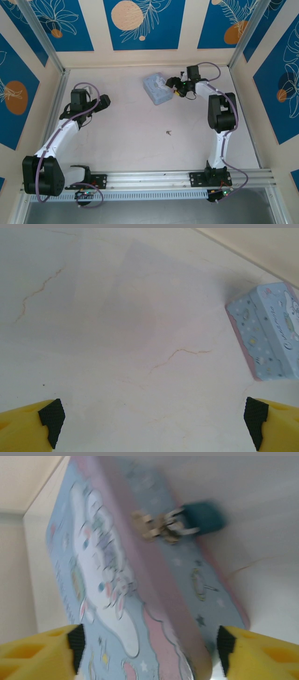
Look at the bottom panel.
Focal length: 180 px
[request] Camera view: the padlock at (201, 517) left or right of the gripper?
[reply] Right.
[request] How far away along the pointing direction is the padlock at (201, 517) from the gripper fingertips?
[reply] About 61 mm.
